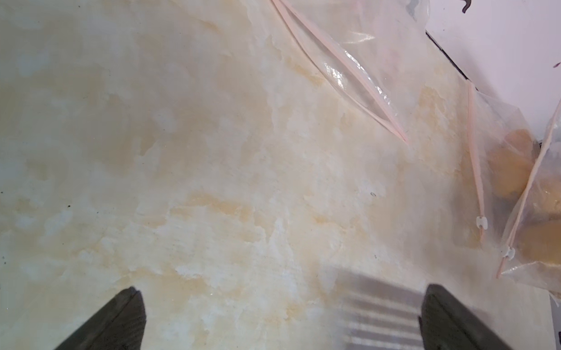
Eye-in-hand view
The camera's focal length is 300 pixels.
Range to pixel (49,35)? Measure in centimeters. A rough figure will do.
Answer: About 17 centimetres
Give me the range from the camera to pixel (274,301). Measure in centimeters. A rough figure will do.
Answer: About 24 centimetres
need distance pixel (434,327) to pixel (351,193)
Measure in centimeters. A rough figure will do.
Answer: About 22 centimetres
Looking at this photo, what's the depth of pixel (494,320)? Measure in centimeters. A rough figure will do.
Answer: About 47 centimetres
